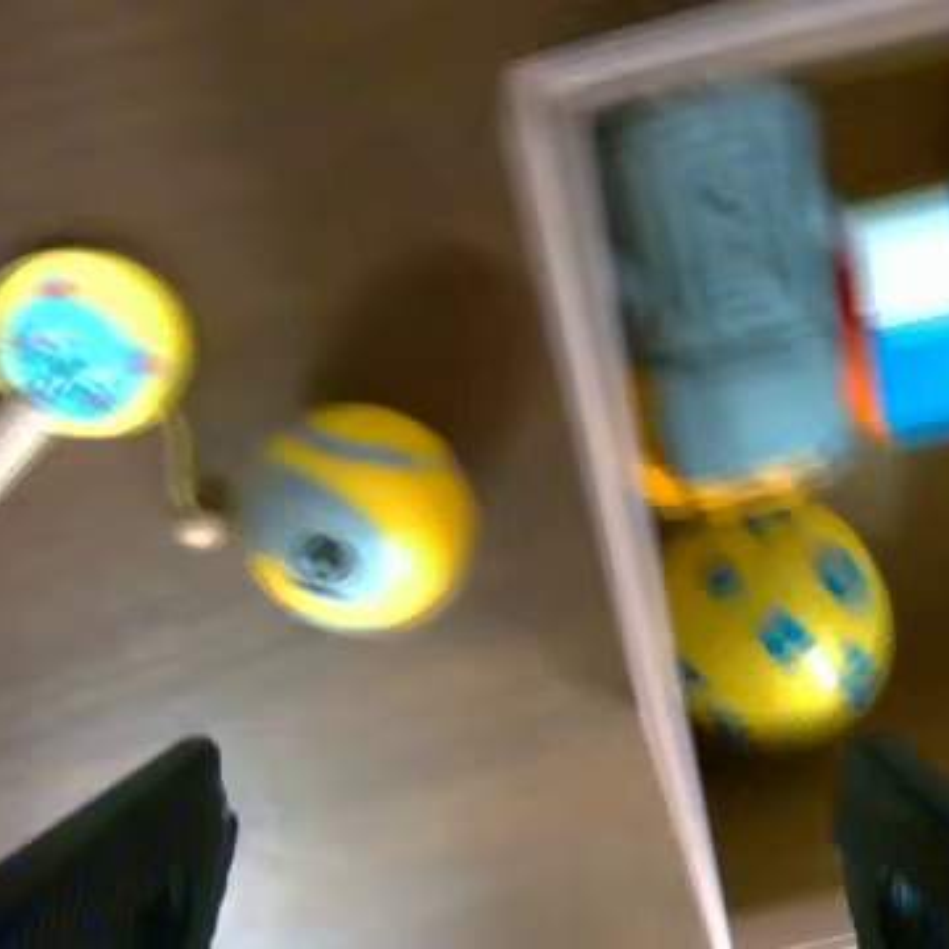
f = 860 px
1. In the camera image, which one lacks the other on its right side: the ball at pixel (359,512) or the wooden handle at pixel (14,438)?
The ball.
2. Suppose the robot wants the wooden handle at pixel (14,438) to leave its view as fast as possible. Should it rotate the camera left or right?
Right.
